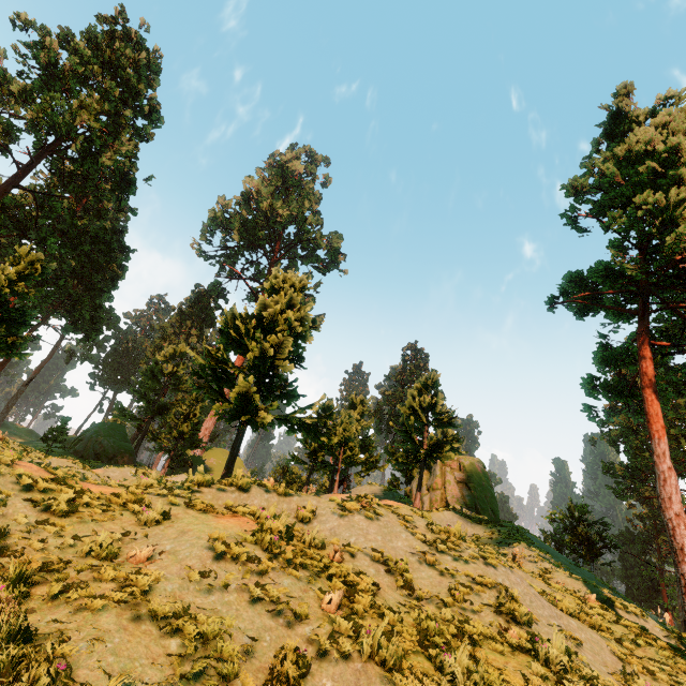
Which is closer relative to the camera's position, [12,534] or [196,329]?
[12,534]

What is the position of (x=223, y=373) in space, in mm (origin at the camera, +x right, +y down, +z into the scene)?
(-5278, 1349, 15148)

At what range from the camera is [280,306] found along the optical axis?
13.7 metres

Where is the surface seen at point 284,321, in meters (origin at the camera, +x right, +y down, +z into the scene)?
(-2.45, -0.92, 14.38)

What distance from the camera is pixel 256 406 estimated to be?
1241 cm

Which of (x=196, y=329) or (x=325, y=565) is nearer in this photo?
(x=325, y=565)

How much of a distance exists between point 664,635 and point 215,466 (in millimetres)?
38278

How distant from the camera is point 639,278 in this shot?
12945 millimetres

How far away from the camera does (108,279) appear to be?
3662 cm

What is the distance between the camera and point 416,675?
4.60 meters

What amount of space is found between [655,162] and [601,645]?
1702cm

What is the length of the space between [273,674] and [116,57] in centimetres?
3654

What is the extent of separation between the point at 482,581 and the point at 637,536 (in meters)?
79.2

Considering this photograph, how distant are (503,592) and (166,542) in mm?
7330

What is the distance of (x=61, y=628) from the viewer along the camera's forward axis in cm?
374

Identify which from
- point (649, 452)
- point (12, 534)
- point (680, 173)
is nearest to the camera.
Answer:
point (12, 534)

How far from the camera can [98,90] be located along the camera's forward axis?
23.8m

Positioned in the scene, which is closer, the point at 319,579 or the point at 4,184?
the point at 319,579

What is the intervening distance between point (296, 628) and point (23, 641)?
311 centimetres

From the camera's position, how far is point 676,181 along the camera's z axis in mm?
13586

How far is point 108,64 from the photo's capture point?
82.9 ft

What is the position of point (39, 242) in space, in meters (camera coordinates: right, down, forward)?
(-21.23, -7.00, 23.97)

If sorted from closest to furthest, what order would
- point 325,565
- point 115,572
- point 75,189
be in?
point 115,572
point 325,565
point 75,189
